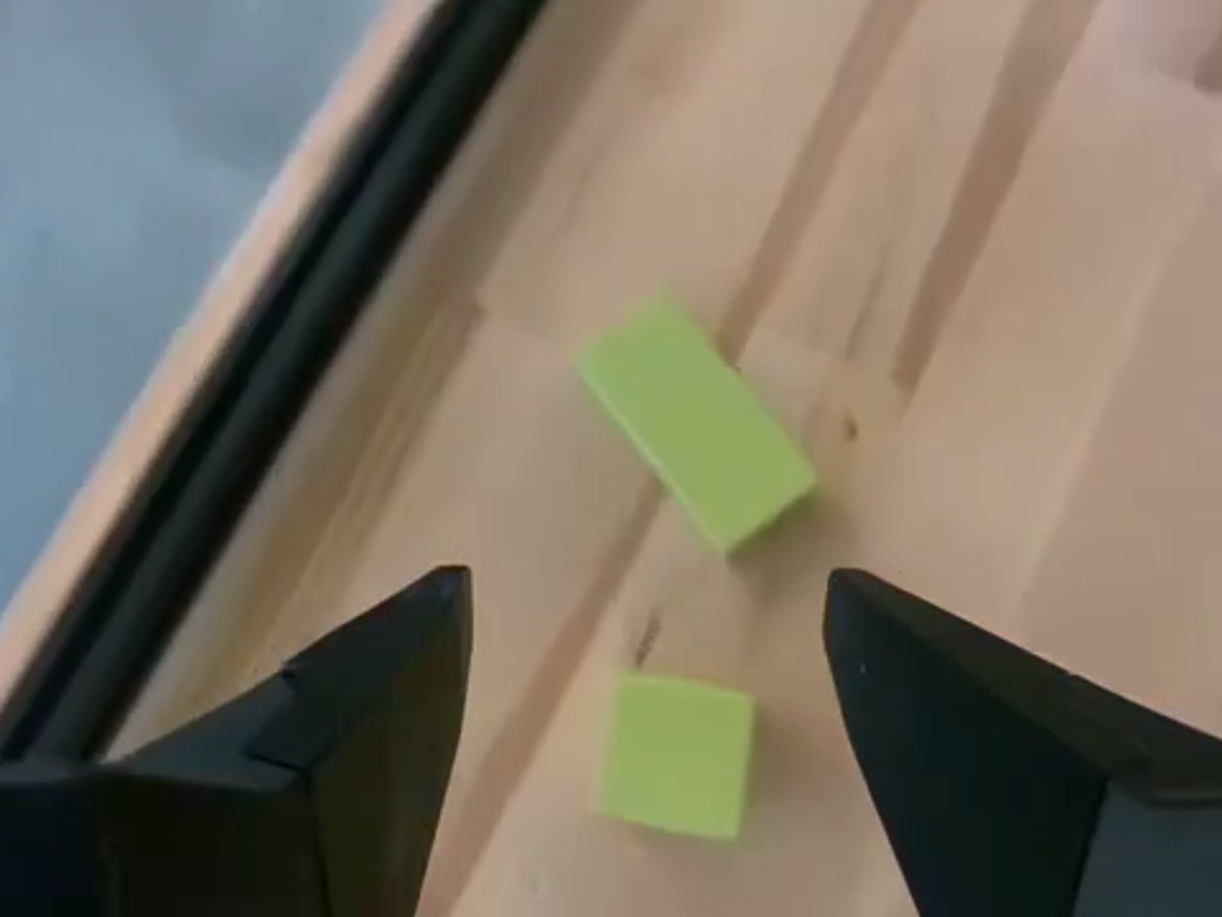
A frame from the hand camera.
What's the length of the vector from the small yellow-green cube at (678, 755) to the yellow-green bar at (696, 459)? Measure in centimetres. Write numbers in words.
Seven centimetres.
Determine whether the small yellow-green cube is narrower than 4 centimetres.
Yes.
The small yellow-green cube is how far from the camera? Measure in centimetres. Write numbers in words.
Seventeen centimetres.
